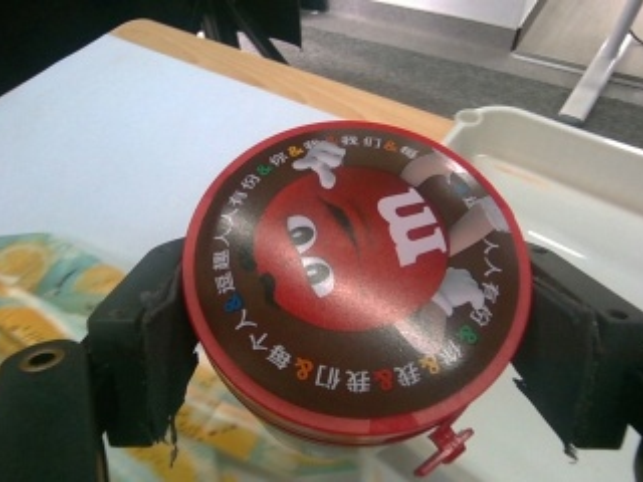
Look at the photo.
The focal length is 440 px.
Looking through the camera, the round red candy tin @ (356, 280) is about 7.9cm away.
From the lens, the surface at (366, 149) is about 9.1cm away.
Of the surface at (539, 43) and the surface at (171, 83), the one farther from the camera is the surface at (539, 43).
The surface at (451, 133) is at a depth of 27.0cm.
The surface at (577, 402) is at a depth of 7.4cm.
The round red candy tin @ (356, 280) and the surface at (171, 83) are 37.9cm apart.
